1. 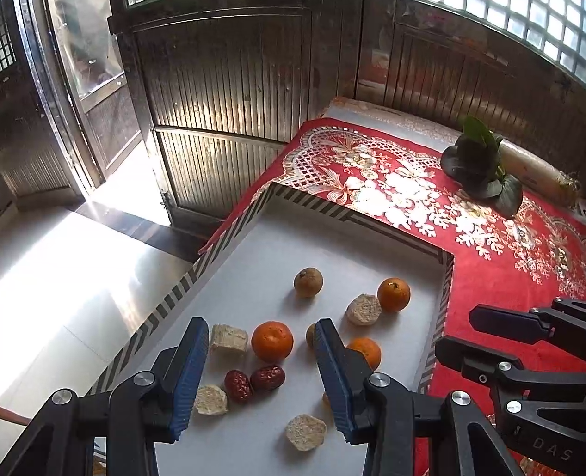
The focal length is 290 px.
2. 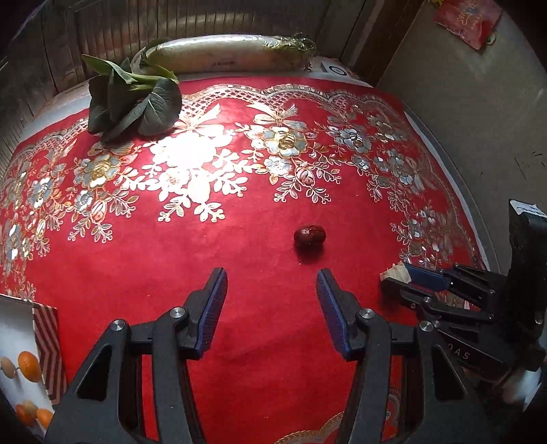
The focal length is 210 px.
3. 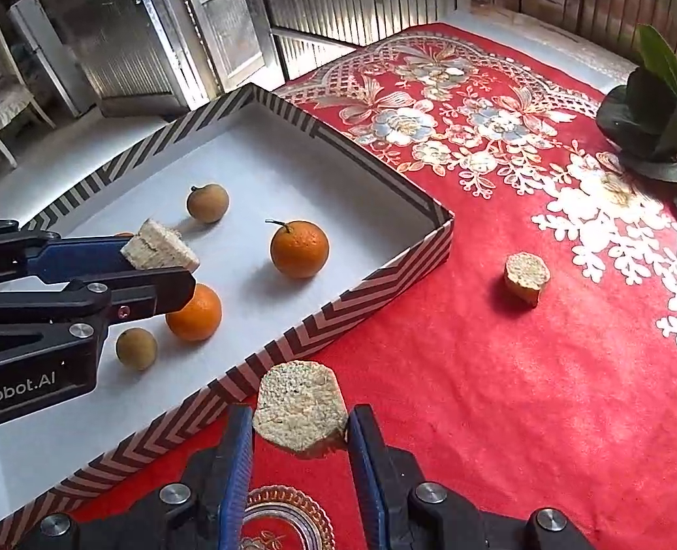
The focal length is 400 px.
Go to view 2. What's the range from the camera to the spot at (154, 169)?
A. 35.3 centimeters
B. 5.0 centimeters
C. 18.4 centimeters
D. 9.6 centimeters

C

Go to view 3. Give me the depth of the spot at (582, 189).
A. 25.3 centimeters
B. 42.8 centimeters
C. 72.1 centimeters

A

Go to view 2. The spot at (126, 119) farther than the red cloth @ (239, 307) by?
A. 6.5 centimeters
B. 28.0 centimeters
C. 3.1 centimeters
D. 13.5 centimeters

C

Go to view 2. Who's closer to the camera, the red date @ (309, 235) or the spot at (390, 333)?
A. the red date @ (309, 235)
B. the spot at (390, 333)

B

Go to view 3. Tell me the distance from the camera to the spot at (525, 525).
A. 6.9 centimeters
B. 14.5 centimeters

A

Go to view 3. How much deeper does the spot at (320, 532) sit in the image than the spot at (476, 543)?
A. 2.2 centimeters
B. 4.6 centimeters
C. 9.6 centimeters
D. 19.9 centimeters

C

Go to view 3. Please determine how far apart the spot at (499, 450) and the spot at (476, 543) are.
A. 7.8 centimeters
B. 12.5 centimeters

B

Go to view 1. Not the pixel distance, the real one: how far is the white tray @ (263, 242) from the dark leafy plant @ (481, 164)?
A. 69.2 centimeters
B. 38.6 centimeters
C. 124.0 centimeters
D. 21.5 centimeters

B

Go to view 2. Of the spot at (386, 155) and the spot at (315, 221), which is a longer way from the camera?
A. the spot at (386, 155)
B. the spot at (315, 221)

A

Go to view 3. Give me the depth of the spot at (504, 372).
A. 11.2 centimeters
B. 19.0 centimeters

B

